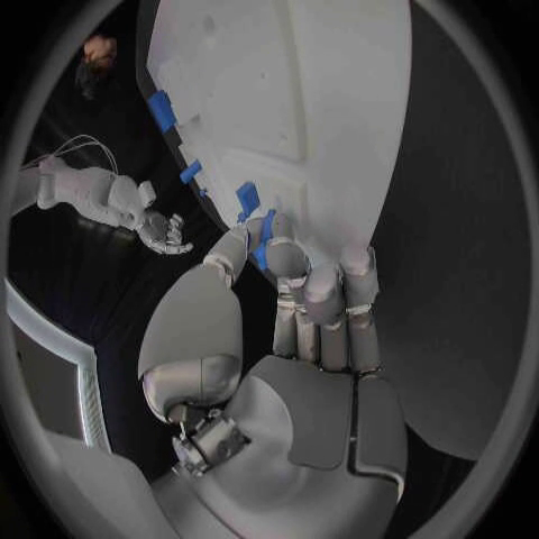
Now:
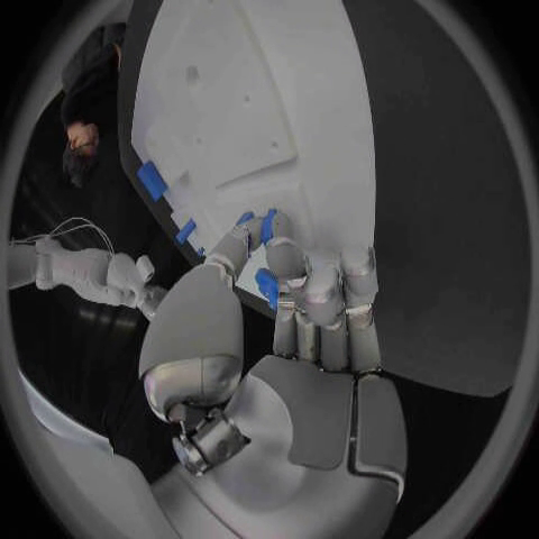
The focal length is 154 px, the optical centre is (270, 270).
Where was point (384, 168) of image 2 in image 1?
[393, 215]
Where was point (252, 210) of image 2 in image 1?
[255, 185]
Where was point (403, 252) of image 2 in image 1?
[386, 290]
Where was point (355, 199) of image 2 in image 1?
[354, 224]
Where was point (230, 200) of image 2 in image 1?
[236, 164]
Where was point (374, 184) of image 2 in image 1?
[377, 224]
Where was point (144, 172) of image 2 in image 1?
[156, 99]
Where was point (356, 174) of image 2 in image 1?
[362, 205]
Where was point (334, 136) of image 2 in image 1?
[350, 157]
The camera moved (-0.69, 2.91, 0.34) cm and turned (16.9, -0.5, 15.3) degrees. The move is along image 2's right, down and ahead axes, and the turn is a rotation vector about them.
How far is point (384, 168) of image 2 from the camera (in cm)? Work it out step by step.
In image 1: (393, 215)
Lens distortion: too large to triangulate
Estimated depth ≈ 7.2 cm
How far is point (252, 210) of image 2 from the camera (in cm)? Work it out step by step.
In image 1: (255, 185)
Lens distortion: too large to triangulate
Estimated depth ≈ 14.6 cm
